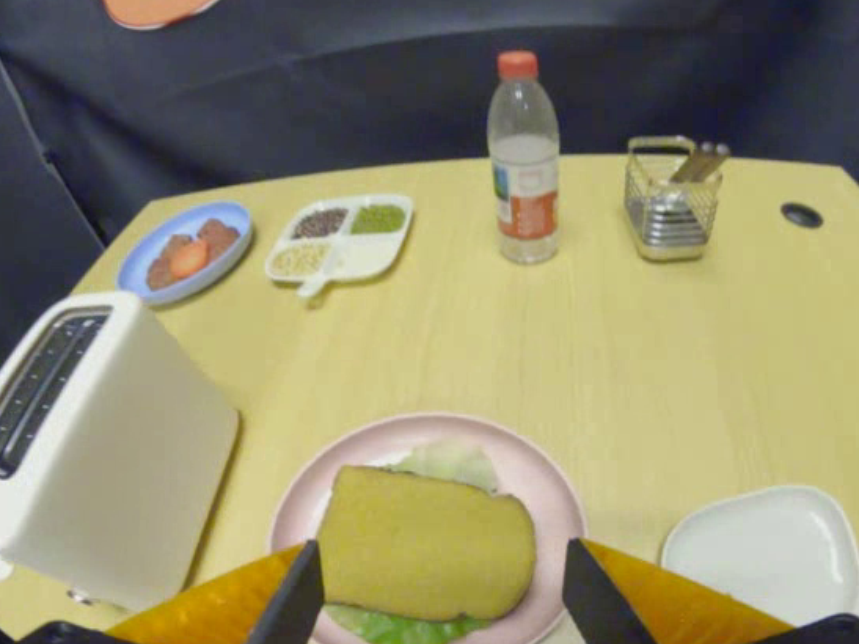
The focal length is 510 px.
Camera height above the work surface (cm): 32
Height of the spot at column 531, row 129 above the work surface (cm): 16
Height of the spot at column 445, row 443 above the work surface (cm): 2
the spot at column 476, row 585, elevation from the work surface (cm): 3
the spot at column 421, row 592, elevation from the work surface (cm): 4
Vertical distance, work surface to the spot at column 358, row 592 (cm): 4
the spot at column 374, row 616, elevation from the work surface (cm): 2
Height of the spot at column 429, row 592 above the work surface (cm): 4
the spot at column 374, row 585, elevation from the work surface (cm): 4
